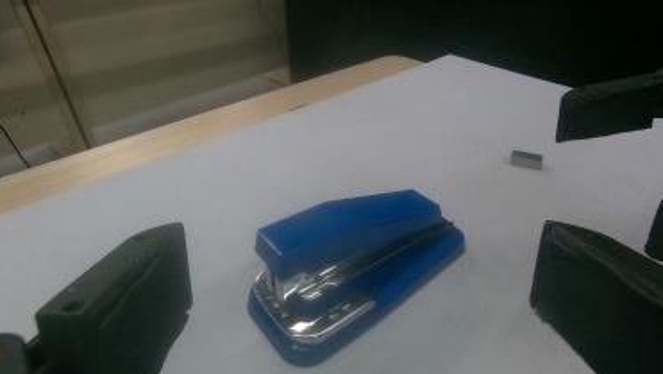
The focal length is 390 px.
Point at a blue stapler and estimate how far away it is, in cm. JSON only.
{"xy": [352, 253], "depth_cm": 18.8}
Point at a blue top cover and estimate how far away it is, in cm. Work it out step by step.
Position in the image: (349, 226)
Endpoints: (337, 201), (356, 253)
Apparent span = sqrt((356 - 337)^2 + (253 - 201)^2) = 55 px
Real span: about 2.7 cm
Depth = focal length * real span / apparent span = 390 * 2.7 / 55 = 19.1 cm
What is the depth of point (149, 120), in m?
1.405
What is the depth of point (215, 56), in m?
1.475
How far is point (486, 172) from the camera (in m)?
0.315
